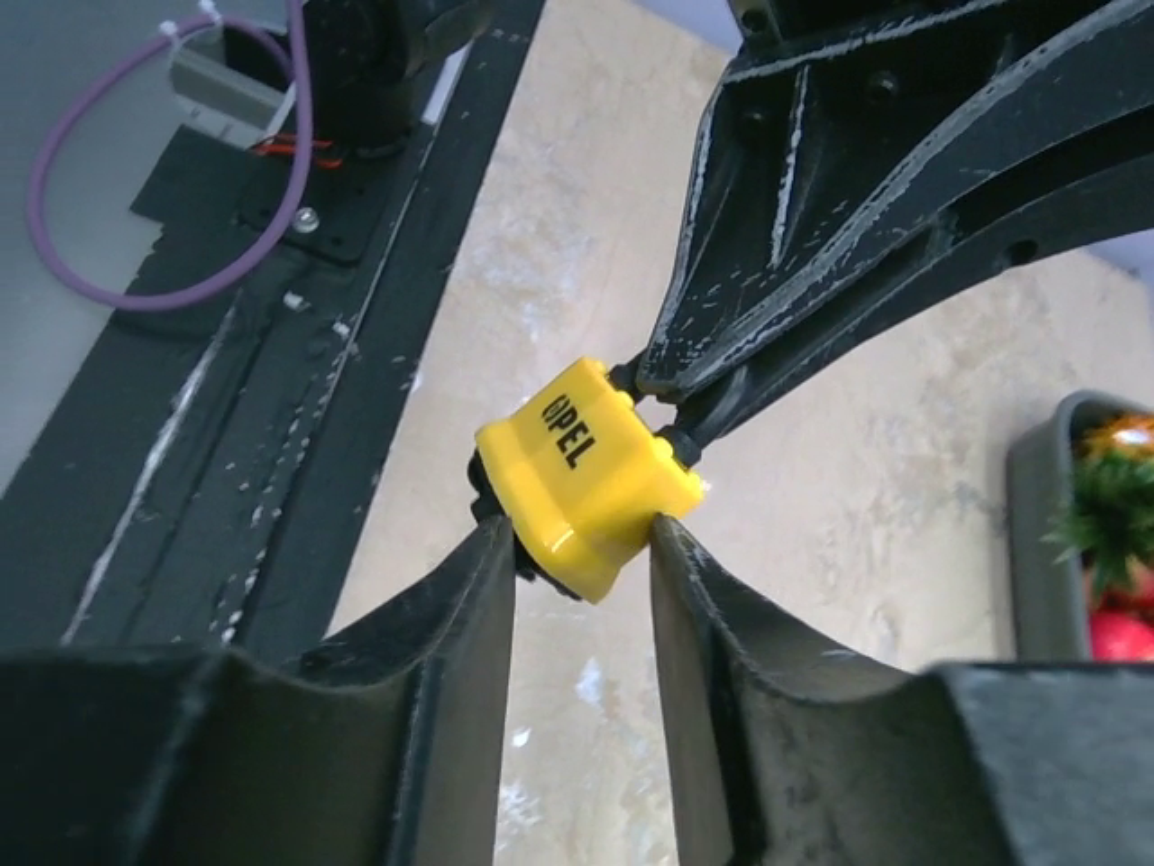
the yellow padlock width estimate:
3.2 cm
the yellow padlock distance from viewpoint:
13.8 cm
